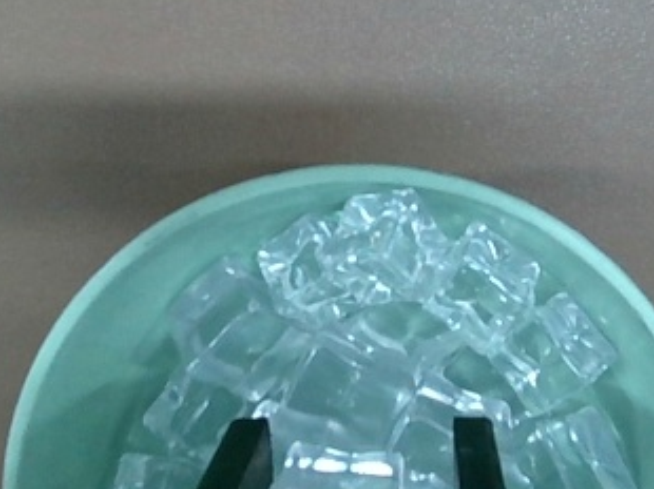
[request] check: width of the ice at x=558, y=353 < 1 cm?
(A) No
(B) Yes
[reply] A
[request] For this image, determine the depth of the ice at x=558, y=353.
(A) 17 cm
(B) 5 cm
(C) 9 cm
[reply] A
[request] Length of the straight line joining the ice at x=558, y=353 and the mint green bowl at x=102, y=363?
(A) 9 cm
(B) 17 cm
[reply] A
